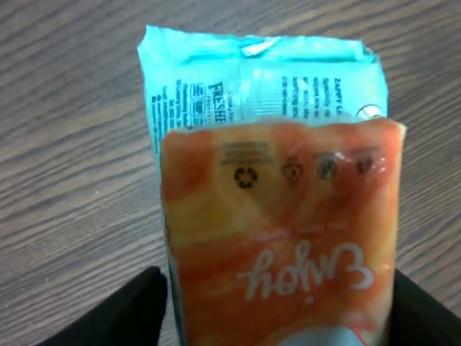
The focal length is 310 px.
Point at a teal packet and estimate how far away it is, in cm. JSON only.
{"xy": [255, 78], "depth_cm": 8.9}
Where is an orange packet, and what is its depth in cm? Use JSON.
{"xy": [283, 211], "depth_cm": 6.5}
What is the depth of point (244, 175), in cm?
6.4
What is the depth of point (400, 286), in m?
0.073
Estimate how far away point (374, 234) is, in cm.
6.7
